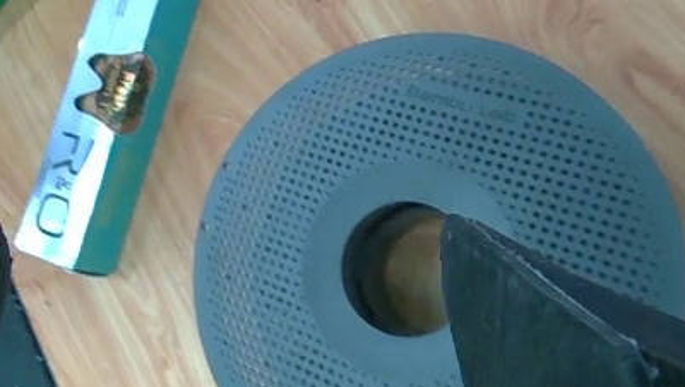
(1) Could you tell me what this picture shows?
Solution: A dark gripper finger reaches over a round grey spool full of small holes, with a long white and green box lying beside it on a wood-grain surface.
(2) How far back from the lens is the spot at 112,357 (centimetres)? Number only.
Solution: 42.7
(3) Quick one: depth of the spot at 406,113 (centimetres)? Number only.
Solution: 31.7
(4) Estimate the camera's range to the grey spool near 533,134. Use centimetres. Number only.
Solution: 29.8
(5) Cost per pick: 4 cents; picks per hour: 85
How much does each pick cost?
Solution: Each pick costs 4 cents.
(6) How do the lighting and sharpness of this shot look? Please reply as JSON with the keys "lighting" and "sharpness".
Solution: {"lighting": "bright enough to see clearly", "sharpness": "somewhat soft"}
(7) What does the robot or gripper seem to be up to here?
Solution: Reaching for a grey spool
